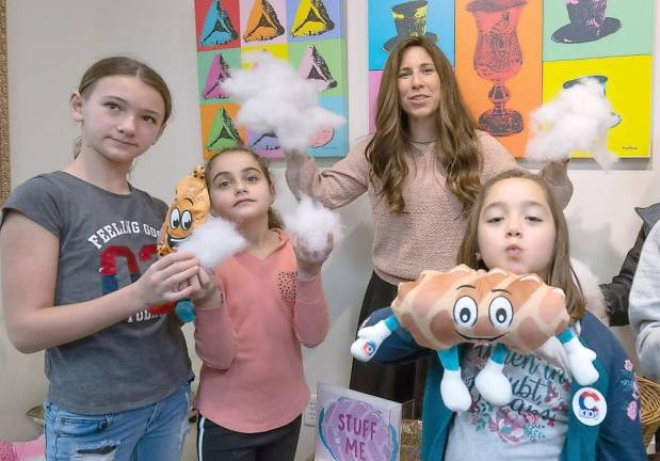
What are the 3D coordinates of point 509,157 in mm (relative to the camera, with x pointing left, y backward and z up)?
(-515, -1698, 210)

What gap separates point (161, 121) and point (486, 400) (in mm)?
835

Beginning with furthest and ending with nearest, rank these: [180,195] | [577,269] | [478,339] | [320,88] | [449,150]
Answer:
[320,88] > [449,150] > [577,269] > [180,195] > [478,339]

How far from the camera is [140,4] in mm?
2402

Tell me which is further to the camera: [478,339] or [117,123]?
[117,123]

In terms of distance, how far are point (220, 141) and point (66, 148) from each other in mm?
658

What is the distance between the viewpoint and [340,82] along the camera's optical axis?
2025 mm

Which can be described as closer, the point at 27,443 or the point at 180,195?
the point at 180,195

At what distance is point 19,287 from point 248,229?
0.49 metres

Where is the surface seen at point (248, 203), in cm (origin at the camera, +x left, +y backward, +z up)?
(18, -131, 6)

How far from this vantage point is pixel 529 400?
3.12 feet

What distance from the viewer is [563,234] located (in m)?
0.99

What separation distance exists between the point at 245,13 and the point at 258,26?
0.24 feet

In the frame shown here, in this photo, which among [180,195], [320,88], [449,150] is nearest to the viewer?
[180,195]

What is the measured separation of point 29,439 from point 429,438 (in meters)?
1.68

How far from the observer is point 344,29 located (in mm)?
2031

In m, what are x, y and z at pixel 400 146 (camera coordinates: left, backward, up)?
(-0.20, -1.72, 0.24)

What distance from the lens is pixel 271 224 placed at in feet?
4.89

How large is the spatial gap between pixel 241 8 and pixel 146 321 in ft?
4.57

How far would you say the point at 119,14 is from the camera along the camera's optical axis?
2445 mm

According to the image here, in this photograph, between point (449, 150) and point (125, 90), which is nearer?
point (125, 90)

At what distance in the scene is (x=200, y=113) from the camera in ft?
7.55

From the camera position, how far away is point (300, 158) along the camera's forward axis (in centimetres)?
163
